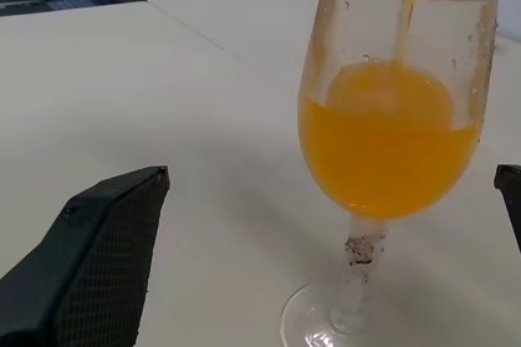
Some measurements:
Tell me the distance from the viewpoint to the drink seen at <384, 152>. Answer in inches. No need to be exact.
7 in.
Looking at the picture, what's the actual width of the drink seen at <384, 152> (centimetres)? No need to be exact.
6 cm.
